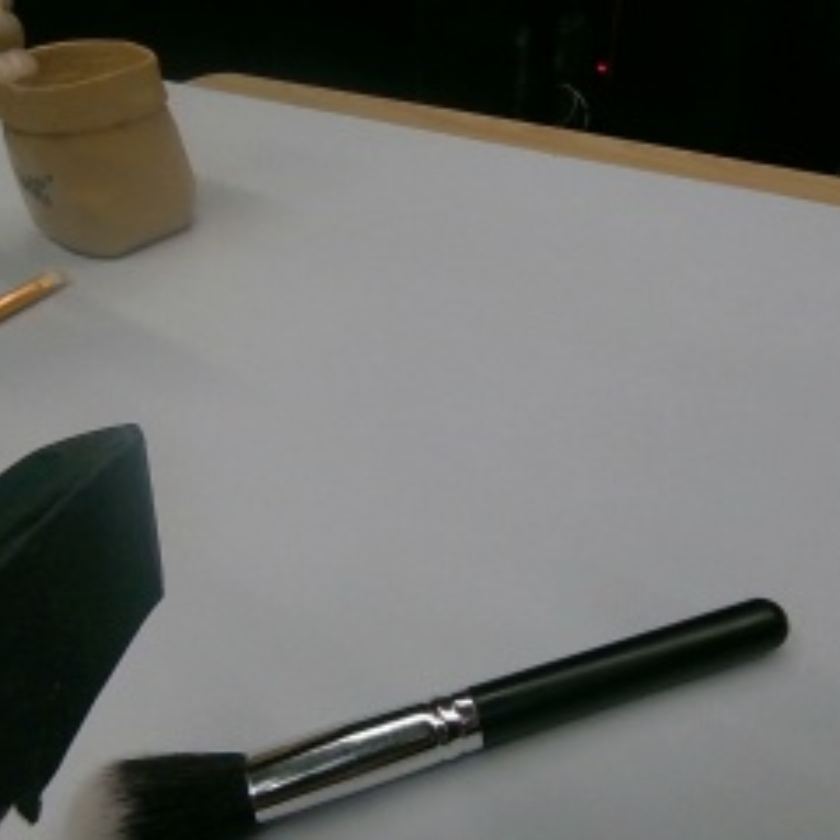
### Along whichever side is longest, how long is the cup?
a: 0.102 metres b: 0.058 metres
a

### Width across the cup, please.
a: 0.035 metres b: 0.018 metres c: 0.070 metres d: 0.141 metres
c

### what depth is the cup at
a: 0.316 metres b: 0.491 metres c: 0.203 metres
a

